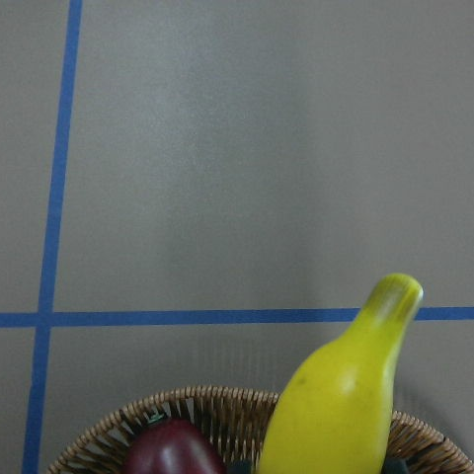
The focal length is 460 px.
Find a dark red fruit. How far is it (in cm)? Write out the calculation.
Pixel: (171, 446)
Edges: (130, 446), (212, 446)
Size in pixels = 212 - 130 = 82 px
Real size ~ 4.8 cm
Depth = focal length * real size / size in pixels = 460 * 4.8 / 82 = 26.9 cm
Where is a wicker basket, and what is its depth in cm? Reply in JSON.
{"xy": [232, 415], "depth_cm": 29.5}
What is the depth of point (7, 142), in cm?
34.8
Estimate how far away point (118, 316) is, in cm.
33.0
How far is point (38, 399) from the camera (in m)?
0.310
